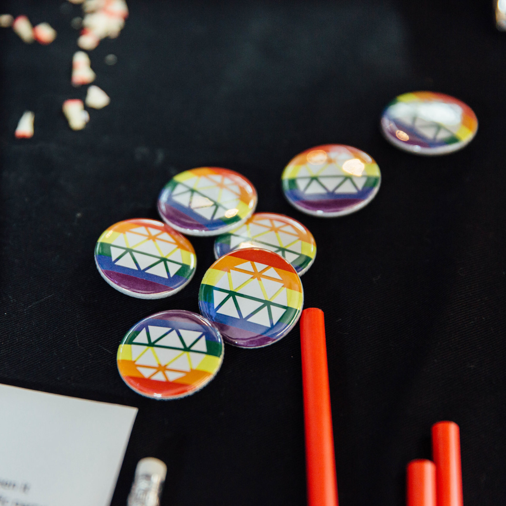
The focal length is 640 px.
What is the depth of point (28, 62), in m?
0.304
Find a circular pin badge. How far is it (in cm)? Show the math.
Location: (170, 354)
Endpoints: (119, 368), (221, 341)
Span in the image = √((221 − 119)² + (368 − 341)²) = 106 px
Real span ≈ 3.5 cm
Distance = focal length × real span / span in the image = 640 × 3.5 / 106 = 21.1 cm
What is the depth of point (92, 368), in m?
0.217
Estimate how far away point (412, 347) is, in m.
0.218
